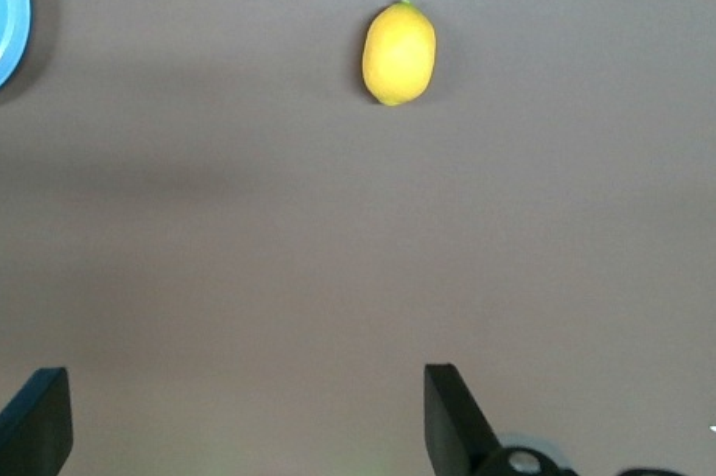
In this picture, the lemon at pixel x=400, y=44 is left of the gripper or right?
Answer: Right.
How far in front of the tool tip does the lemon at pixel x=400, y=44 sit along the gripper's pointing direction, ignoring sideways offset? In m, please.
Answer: Roughly 0.349 meters.
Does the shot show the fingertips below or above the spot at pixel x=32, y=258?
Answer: Below.
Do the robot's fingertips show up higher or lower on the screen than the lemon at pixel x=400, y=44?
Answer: Lower.
